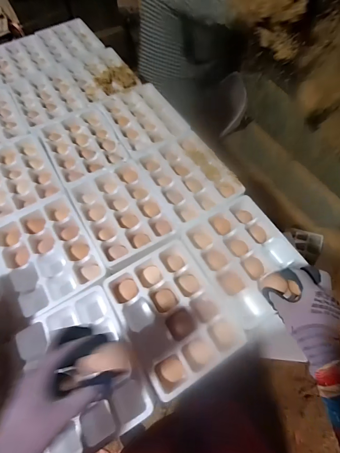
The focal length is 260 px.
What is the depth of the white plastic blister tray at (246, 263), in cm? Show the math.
Edges: (202, 217), (273, 314)
Real size ≈ 25.9 cm
Size in the image = √((273 - 202)² + (314 - 217)²) = 120 px
Distance from the camera = focal length × real size / size in the image = 260 × 25.9 / 120 = 56.1 cm
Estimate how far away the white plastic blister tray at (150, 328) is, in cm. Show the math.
Edges: (142, 257), (206, 373)
Real size ≈ 26.3 cm
Size in the image = √((206 - 142)² + (373 - 257)²) = 132 px
Distance from the camera = focal length × real size / size in the image = 260 × 26.3 / 132 = 51.8 cm
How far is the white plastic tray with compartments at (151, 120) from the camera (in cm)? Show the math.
Edges: (115, 132), (170, 104)
Real size ≈ 17.7 cm
Size in the image = √((170 - 115)² + (132 - 104)²) = 62 px
Distance from the camera = focal length × real size / size in the image = 260 × 17.7 / 62 = 74.2 cm
